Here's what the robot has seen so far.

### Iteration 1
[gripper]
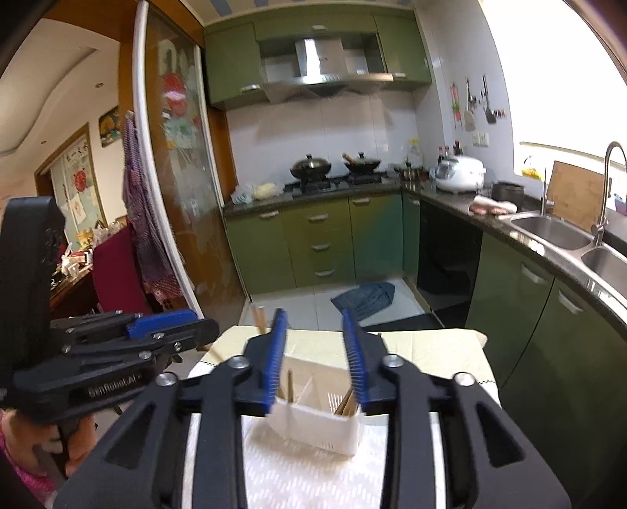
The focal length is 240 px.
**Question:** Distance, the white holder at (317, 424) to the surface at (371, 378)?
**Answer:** 0.20 metres

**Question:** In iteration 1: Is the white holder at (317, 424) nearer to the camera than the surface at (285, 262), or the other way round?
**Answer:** the white holder at (317, 424)


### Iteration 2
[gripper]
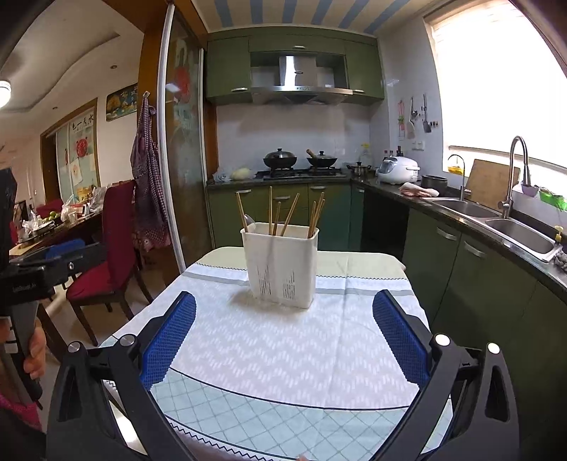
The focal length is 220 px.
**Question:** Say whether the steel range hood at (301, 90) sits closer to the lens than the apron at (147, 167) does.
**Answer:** no

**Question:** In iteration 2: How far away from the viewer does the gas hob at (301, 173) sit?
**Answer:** 1.97 metres

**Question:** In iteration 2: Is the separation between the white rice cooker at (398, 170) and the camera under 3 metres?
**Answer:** yes

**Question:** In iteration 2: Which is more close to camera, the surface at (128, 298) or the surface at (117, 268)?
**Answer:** the surface at (117, 268)

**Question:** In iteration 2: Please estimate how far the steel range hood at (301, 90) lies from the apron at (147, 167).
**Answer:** 1.43 metres

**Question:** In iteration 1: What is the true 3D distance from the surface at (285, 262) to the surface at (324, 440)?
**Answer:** 1.60 metres

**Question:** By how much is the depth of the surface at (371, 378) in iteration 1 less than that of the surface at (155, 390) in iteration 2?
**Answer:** 0.16 metres

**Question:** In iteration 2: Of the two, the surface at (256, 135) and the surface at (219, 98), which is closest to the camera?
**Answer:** the surface at (219, 98)

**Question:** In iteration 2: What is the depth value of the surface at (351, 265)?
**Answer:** 0.59 metres

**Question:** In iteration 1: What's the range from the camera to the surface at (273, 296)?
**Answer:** 1.96 metres

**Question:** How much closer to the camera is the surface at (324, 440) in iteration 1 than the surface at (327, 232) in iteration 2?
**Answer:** 1.78 metres

